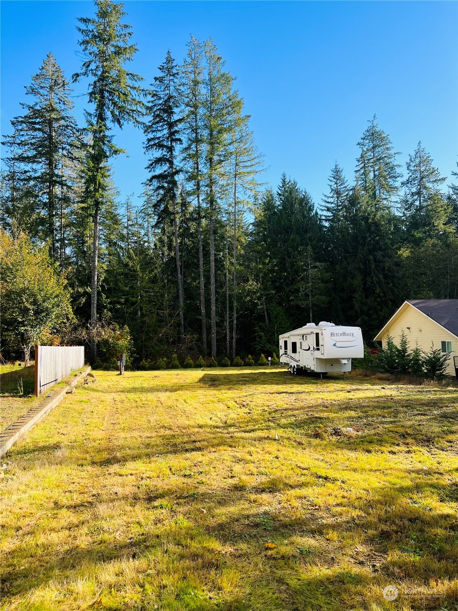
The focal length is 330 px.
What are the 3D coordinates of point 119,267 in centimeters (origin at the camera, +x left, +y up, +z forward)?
(791, 275, 2366)

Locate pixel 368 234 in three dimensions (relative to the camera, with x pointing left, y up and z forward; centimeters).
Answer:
(-1166, 592, 2731)

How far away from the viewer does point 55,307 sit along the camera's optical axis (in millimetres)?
16297

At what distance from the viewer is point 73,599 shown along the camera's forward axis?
83.4 inches

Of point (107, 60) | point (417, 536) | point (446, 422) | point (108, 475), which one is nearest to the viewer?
point (417, 536)

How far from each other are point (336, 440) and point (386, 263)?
24.2 meters

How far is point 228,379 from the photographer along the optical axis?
1445 cm

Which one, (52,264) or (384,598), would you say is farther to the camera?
(52,264)

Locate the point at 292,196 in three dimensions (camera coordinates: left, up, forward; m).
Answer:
(-5.80, 9.95, 29.84)

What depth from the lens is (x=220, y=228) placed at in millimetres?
24859

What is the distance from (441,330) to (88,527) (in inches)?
698

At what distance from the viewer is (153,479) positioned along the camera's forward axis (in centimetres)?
408

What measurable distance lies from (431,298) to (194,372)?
21.7 metres

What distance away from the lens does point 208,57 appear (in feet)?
75.3

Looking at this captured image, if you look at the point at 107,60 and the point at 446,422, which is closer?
the point at 446,422

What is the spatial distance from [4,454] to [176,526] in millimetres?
3368

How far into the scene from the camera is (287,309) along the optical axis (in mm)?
27594

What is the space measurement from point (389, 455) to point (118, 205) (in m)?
28.3

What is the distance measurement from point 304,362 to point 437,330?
294 inches

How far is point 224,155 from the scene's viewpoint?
22.9 m

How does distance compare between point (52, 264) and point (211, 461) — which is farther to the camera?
point (52, 264)

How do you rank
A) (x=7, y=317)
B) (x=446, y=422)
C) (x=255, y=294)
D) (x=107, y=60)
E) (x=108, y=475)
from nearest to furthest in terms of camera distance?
(x=108, y=475) < (x=446, y=422) < (x=7, y=317) < (x=107, y=60) < (x=255, y=294)

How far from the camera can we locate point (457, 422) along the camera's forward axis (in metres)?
6.46
